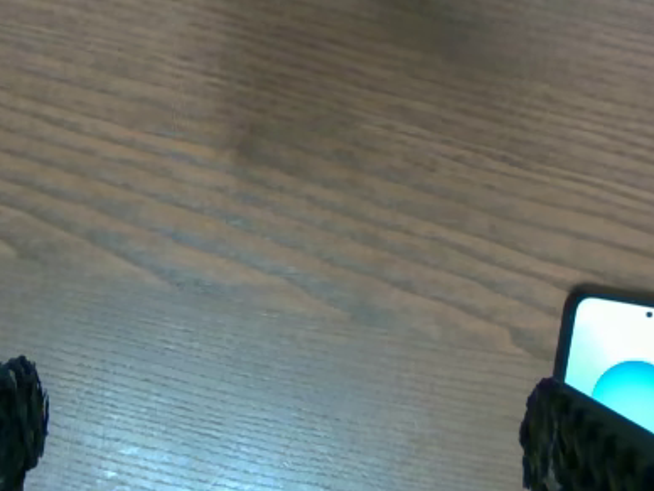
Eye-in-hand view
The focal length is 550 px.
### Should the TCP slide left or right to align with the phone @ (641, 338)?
Right

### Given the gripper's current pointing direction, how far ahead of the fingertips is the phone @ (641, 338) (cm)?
14 cm

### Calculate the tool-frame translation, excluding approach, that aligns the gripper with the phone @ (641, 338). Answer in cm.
Right: 17 cm and down: 9 cm

